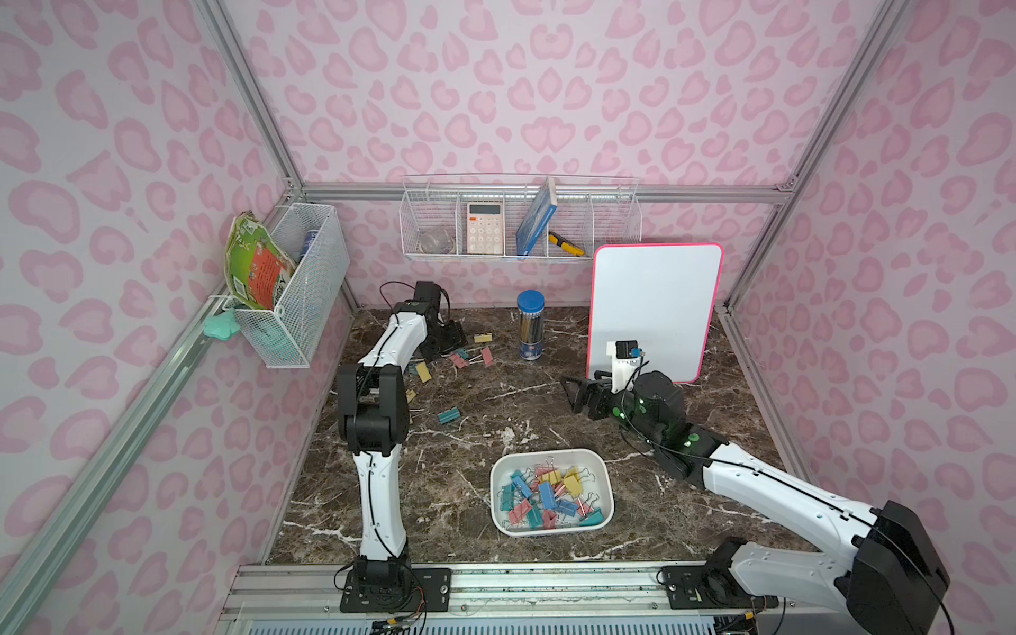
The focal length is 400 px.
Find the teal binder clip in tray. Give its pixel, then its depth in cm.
(508, 491), 85.2 cm
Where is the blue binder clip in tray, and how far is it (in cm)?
(522, 486), 85.0 cm
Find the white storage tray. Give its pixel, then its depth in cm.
(533, 491), 83.4 cm
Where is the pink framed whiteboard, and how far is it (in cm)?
(659, 298), 89.2 cm
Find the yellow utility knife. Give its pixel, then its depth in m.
(571, 247), 0.981 m
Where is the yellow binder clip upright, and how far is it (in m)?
(422, 369), 1.047 m
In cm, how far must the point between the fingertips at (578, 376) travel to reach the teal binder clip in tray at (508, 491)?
29.8
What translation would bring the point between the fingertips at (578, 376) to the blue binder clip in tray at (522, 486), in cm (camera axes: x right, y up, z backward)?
-11.1, -24.3, -6.6
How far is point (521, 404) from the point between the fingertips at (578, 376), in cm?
27.0
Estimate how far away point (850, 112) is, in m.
0.815
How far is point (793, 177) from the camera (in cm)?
94.6
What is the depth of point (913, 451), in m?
0.716
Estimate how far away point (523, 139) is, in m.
0.903
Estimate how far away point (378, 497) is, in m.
0.621
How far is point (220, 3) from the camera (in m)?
0.696
